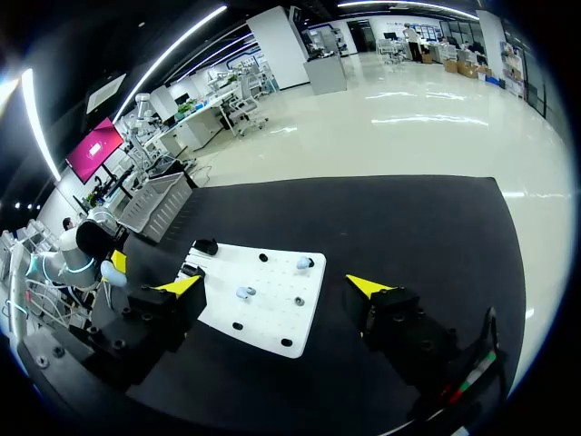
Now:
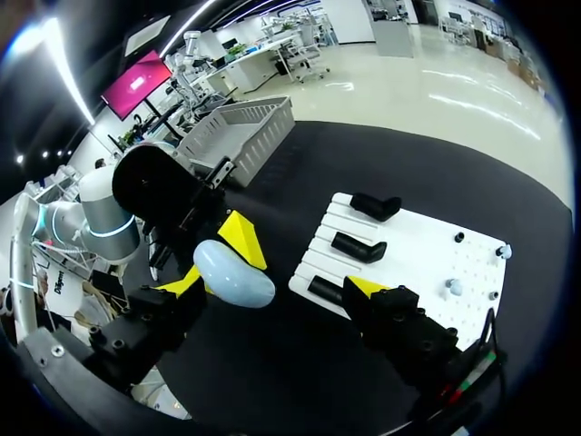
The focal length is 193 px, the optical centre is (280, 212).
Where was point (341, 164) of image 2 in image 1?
[205, 220]
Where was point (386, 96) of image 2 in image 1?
[316, 136]
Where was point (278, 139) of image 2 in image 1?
[178, 206]
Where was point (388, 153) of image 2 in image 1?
[235, 205]
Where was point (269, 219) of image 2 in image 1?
[165, 261]
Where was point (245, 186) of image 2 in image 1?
[158, 242]
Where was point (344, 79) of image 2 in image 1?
[280, 126]
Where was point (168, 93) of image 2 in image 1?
[127, 151]
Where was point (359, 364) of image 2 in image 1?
[198, 345]
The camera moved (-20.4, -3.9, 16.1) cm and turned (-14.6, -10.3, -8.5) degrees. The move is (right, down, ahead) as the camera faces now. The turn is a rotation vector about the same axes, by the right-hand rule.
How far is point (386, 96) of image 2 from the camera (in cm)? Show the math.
In image 1: (316, 136)
Lens distortion: too large to triangulate
Depth ≈ 157.6 cm
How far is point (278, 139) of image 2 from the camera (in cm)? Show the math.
In image 1: (178, 206)
Lens distortion: too large to triangulate
Depth ≈ 41.5 cm
